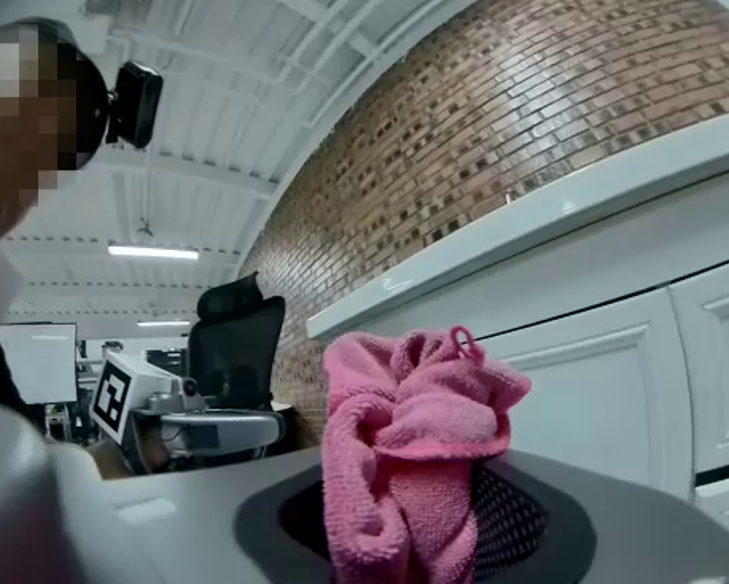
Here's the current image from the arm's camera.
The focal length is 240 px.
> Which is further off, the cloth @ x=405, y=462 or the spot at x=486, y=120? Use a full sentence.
For the cloth @ x=405, y=462 versus the spot at x=486, y=120, the deeper object is the spot at x=486, y=120.
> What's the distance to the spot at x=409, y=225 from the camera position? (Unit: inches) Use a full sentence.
The z-distance from the camera to the spot at x=409, y=225 is 41.1 inches.
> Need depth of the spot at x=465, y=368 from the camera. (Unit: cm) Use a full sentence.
The spot at x=465, y=368 lies at roughly 8.4 centimetres from the camera.
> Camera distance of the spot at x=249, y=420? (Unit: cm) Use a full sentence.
The z-distance from the camera to the spot at x=249, y=420 is 18.0 centimetres.
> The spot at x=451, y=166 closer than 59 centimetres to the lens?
No.
